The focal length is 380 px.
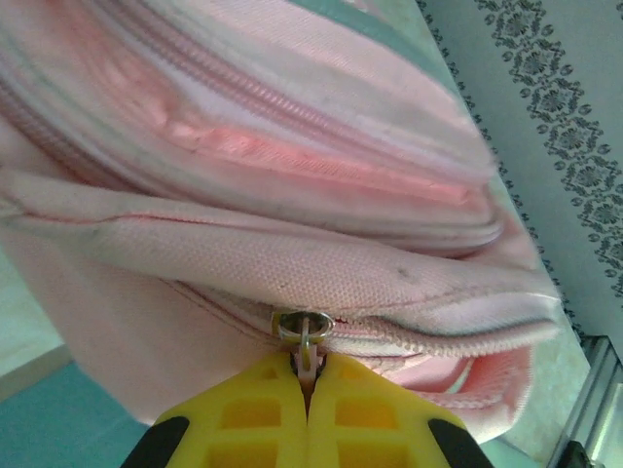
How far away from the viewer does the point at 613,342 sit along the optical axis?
59.9 centimetres

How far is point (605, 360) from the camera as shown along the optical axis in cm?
58.3

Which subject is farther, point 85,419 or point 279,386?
point 85,419

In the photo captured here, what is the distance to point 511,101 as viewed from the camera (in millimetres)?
576

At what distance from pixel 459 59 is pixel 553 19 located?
132mm

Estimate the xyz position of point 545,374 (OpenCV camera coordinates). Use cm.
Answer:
(30.5, 17.4, 48.1)

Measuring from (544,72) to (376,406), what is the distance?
622 mm

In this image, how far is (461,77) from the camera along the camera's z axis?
24.18 inches

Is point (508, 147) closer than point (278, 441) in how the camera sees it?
No

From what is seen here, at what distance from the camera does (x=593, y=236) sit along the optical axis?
56.4 cm

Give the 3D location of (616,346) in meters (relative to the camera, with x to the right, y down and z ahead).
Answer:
(0.493, 0.173, 0.599)

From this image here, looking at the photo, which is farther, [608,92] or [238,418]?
[608,92]

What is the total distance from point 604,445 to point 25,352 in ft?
2.213

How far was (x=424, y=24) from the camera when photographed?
0.534 meters

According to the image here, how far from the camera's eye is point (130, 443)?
20.9cm

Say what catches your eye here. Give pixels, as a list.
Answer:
- student bag [321,264]

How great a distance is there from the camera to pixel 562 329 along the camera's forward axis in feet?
1.751
